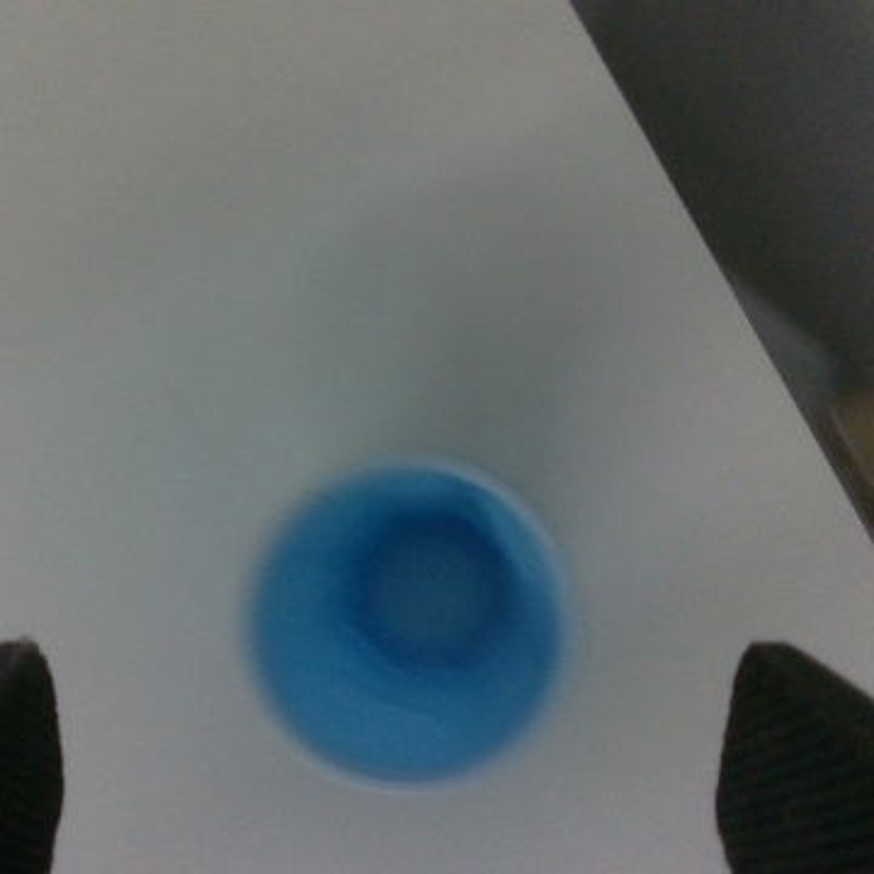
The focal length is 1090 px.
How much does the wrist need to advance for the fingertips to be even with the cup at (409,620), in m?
The cup at (409,620) is 0.165 m ahead.
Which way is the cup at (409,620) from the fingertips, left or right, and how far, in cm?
1.6 cm right.
